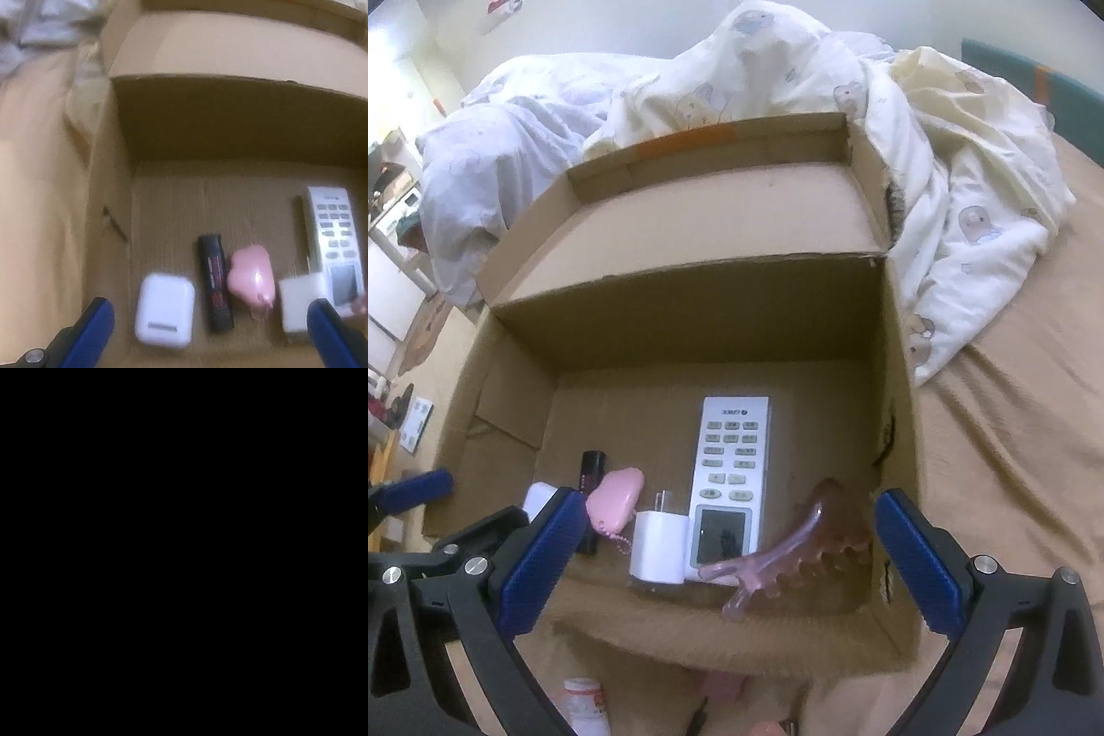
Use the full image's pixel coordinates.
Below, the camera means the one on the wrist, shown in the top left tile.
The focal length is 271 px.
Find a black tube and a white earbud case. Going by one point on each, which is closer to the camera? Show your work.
Black tube: at (215, 281), depth ≈ 21.2 cm
White earbud case: at (164, 316), depth ≈ 19.1 cm
Comparison: 19.1 < 21.2
Closer: white earbud case
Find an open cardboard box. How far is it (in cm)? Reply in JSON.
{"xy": [258, 133], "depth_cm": 22.2}
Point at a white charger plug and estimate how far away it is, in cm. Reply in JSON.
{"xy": [302, 304], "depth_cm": 19.4}
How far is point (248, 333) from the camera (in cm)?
21.1
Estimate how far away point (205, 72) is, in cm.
16.1
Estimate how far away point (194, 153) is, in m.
0.25
